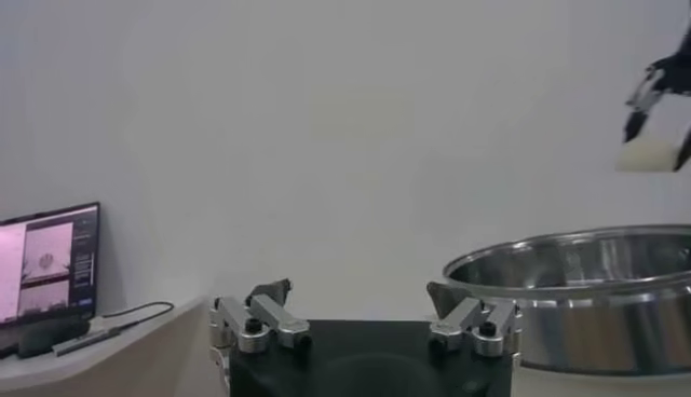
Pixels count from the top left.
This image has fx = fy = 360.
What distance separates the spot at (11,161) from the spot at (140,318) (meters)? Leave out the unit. 0.596
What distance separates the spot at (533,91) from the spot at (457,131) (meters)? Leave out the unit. 0.171
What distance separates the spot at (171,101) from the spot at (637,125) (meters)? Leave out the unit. 0.886
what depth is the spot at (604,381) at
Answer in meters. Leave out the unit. 0.290
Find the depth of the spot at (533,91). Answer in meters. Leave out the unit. 0.717
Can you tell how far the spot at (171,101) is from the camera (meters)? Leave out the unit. 0.819
